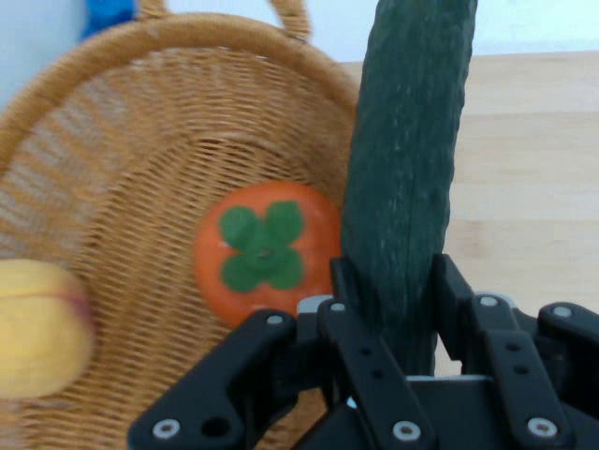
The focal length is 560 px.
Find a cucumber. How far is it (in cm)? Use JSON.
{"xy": [407, 179], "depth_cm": 18.0}
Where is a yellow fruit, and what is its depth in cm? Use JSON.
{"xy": [37, 328], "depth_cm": 29.8}
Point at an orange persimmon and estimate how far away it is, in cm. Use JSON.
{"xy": [266, 248], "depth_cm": 28.1}
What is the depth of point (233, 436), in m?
0.102
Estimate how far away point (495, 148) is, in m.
0.354
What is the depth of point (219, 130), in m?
0.373
